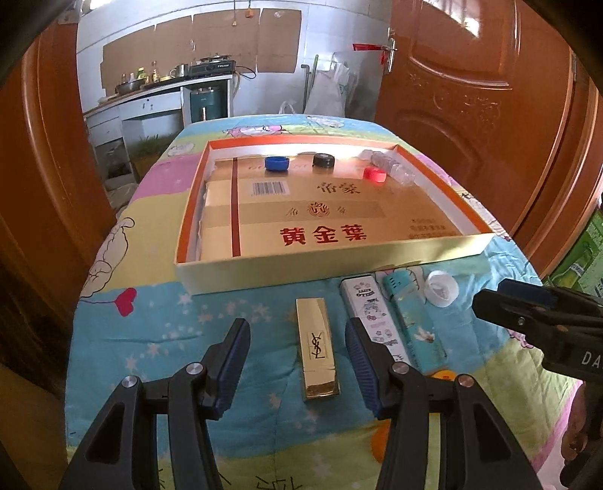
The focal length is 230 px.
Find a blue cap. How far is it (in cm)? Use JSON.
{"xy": [277, 163], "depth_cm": 25.7}
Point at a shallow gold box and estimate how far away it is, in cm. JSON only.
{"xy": [211, 271], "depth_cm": 13.5}
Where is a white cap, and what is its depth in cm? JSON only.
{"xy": [441, 288], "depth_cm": 16.3}
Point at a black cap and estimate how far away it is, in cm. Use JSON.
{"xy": [323, 160], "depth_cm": 28.6}
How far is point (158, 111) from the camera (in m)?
1.099
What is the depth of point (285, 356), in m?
0.130
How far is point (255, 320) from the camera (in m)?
0.143
